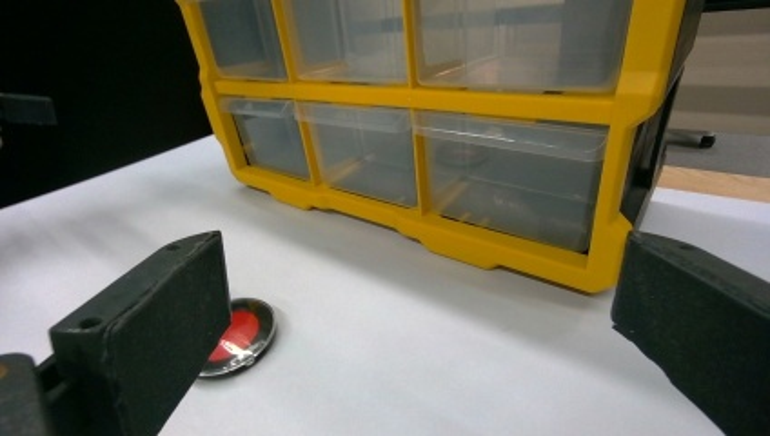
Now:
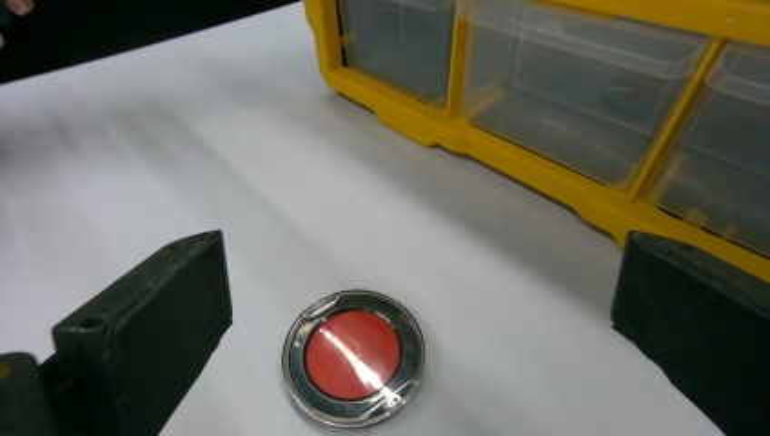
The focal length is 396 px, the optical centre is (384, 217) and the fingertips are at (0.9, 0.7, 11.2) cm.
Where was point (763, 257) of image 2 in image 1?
[508, 234]
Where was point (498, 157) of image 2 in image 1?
[348, 205]
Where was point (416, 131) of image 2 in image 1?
[296, 200]
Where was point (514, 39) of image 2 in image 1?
[356, 129]
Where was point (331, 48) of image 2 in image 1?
[236, 154]
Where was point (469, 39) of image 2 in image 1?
[312, 132]
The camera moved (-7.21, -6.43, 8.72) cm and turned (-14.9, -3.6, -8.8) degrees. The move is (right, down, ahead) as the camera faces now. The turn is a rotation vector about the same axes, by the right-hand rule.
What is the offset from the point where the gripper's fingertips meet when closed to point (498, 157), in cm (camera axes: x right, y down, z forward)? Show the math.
Match in image 1: (348, 205)
Lens distortion: small
Without the rotation = (348, 205) rotated by (14.9, 3.6, 8.8) degrees = (382, 96)
Shift in x = 382 - 498 = -116 px
Pixels from centre = 382 - 384 = -2 px
Depth = (focal length * move right - pixels from centre * move ahead) / shift = (396 * (-7.21) - (-2) * 8.72) / (-116) = (-2855.16 - (-17.44)) / (-116) = -2837.72 / (-116) = 24.5 cm
Right of the camera = (x - centre x) * depth / focal length = (498 - 384) * 24.5 / 396 = 7.1 cm
Down from the camera = (y - centre y) * depth / focal length = (157 - 217) * 24.5 / 396 = -3.7 cm
From the fingertips = (right, down, depth) - fingertips = (7.1, -3.7, 24.5) - (0.9, 0.7, 11.2) = (6.2, -4.4, 13.3) cm
Would the fingertips close on that exact spot? no
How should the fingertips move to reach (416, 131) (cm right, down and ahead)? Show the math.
Match in image 1: (296, 200)
Lens distortion: small
Without the rotation = (296, 200) rotated by (14.9, 3.6, 8.8) degrees = (330, 82)
Shift in x = 330 - 416 = -86 px
Pixels from centre = 330 - 384 = -54 px
Depth = (focal length * move right - pixels from centre * move ahead) / shift = (396 * (-7.21) - (-54) * 8.72) / (-86) = (-2855.16 - (-470.88)) / (-86) = -2384.28 / (-86) = 27.7 cm
Right of the camera = (x - centre x) * depth / focal length = (416 - 384) * 27.7 / 396 = 2.2 cm
Down from the camera = (y - centre y) * depth / focal length = (131 - 217) * 27.7 / 396 = -6.0 cm
From the fingertips = (right, down, depth) - fingertips = (2.2, -6.0, 27.7) - (0.9, 0.7, 11.2) = (1.3, -6.7, 16.5) cm
Would the fingertips close on that exact spot? no
